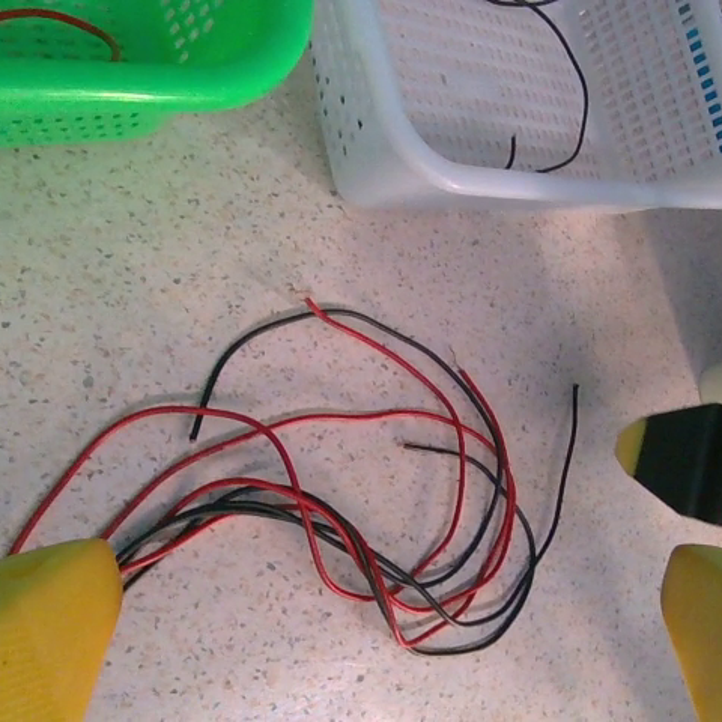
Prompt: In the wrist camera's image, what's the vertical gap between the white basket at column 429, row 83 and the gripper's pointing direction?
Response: 6.0 centimeters up.

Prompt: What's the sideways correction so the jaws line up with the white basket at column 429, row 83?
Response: 2.5 centimeters right.

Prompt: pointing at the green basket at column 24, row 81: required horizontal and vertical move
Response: 10.6 centimeters left, 6.8 centimeters up.

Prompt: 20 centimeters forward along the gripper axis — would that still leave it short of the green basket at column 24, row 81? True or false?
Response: False.

